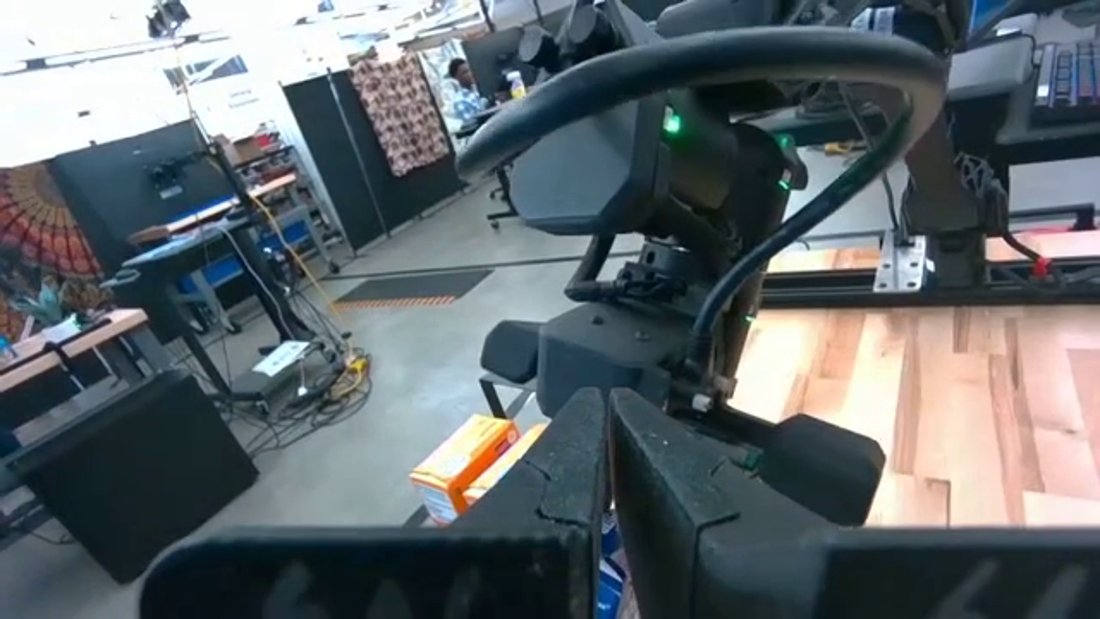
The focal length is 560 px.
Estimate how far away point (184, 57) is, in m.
4.71
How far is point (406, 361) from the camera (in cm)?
308.2
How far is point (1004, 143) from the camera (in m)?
0.87
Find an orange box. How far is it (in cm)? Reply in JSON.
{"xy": [487, 435], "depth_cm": 40.4}
